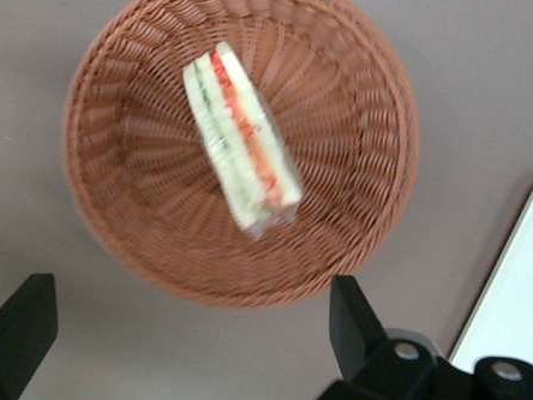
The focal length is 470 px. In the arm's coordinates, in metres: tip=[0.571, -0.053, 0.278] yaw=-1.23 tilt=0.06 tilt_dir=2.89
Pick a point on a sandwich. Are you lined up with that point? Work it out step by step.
Sandwich: at (240, 139)
Going straight down, the gripper lands at: (221, 151)
Offset right in the picture ~ 0.014 m
Offset up in the picture ~ 0.008 m
Picture right, in the arm's axes = (cos(yaw), sin(yaw)) = (cos(-1.23), sin(-1.23)) = (0.334, -0.942)
Picture up, in the arm's axes = (-sin(yaw), cos(yaw)) = (0.942, 0.334)
Move = offset right * picture right + offset up * picture up = 0.014 * (0.334, -0.942) + 0.008 * (0.942, 0.334) = (0.012, -0.011) m
Target = tip + move = (0.571, -0.053) + (0.012, -0.011) = (0.583, -0.064) m
Distance to move = sqrt(0.012**2 + (-0.011)**2) = 0.016 m
Lined up (within 0.02 m)? 0.016 < 0.02, so yes
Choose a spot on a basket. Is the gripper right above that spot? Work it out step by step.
Basket: at (121, 200)
Going straight down, the gripper lands at: (221, 151)
Offset right in the picture ~ -0.095 m
Offset up in the picture ~ -0.064 m
Picture right, in the arm's axes = (cos(yaw), sin(yaw)) = (cos(-1.23), sin(-1.23)) = (0.334, -0.942)
Picture up, in the arm's axes = (-sin(yaw), cos(yaw)) = (0.942, 0.334)
Move = offset right * picture right + offset up * picture up = -0.095 * (0.334, -0.942) + (-0.064) * (0.942, 0.334) = (-0.092, 0.068) m
Target = tip + move = (0.571, -0.053) + (-0.092, 0.068) = (0.479, 0.015) m
Distance to move = sqrt((-0.092)**2 + 0.068**2) = 0.114 m
Lined up (within 0.02 m)? 0.114 >= 0.02, so no
